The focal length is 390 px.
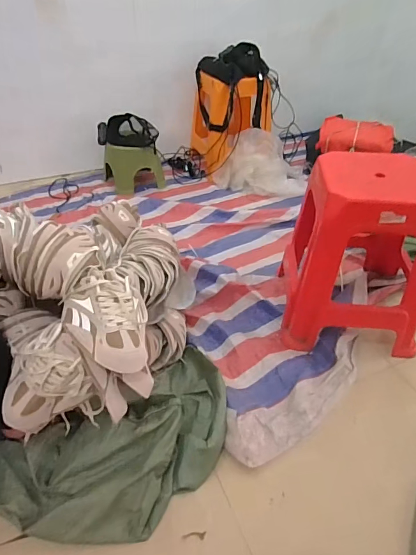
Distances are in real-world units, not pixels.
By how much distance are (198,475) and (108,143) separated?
1450 millimetres

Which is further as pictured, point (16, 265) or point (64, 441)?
point (64, 441)

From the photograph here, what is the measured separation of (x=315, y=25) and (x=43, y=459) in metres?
2.50

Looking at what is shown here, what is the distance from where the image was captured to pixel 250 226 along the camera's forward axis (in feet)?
5.11

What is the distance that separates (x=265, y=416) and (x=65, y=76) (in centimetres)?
175.2

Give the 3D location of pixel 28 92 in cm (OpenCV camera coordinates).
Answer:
(-82.5, -84.9, 177.8)

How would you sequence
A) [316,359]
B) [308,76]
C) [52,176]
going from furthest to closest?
1. [308,76]
2. [52,176]
3. [316,359]

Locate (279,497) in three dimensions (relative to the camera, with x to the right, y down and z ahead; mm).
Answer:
(155, 481, 845)

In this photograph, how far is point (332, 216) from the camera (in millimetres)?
941

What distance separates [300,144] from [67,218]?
125.9 centimetres

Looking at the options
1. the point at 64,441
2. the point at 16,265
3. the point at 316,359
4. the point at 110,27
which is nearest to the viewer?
the point at 16,265

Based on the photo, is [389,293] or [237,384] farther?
[389,293]

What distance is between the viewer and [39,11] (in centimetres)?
163.6

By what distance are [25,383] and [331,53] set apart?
238.9 centimetres

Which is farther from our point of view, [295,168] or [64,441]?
[295,168]

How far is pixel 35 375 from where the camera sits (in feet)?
2.26

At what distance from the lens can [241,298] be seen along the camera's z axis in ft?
4.00

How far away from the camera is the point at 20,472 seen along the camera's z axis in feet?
2.61

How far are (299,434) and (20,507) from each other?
61.9cm

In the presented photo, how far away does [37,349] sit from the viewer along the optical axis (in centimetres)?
69.1

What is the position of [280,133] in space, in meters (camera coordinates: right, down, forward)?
(0.357, -0.712, 1.908)

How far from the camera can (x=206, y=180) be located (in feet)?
6.27

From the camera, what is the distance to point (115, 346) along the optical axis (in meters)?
0.67
